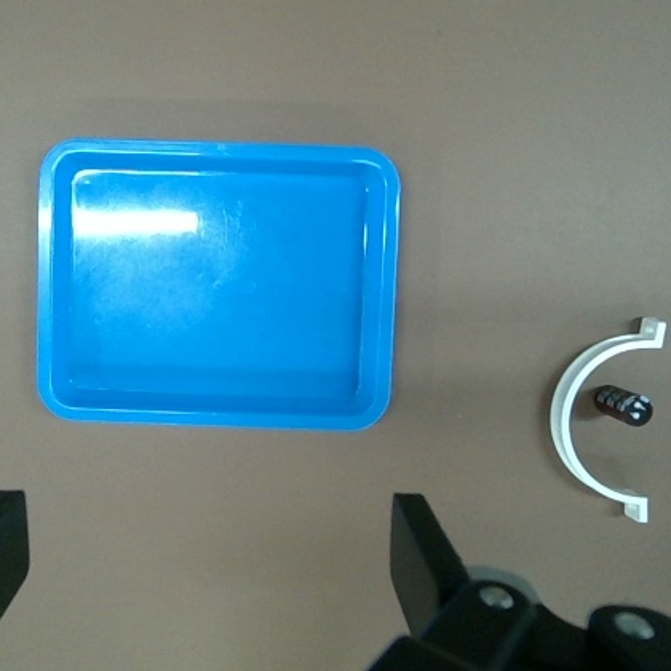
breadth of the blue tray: 33.4 centimetres
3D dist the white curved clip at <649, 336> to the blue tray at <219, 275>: 41.5 centimetres
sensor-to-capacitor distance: 56.0 centimetres
